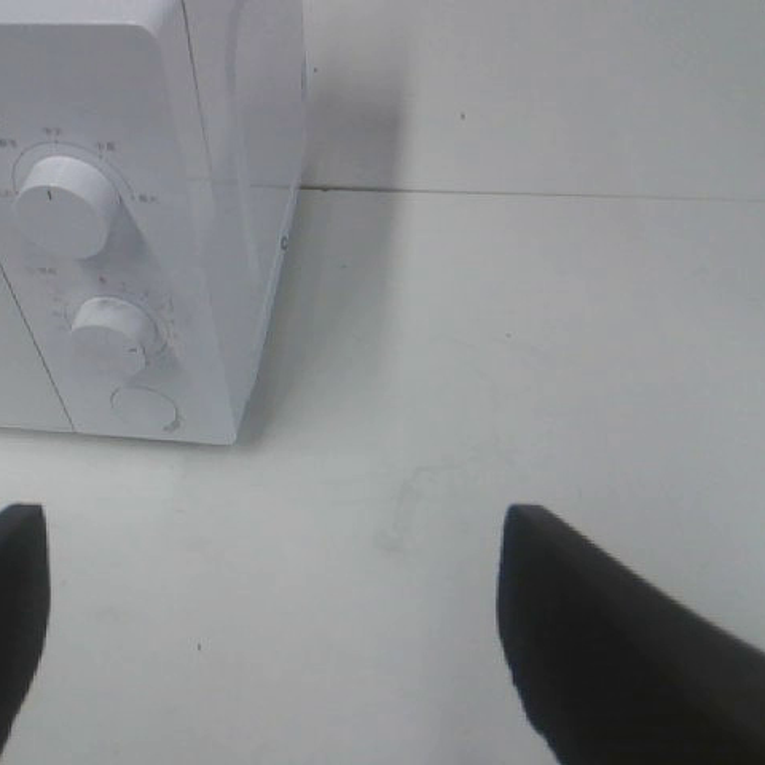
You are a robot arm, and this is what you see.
Jaw opening for the round button at column 69, row 203?

roughly 0.035 m

What depth does the camera see the round button at column 69, row 203 at?

The camera is 0.298 m from the round button at column 69, row 203.

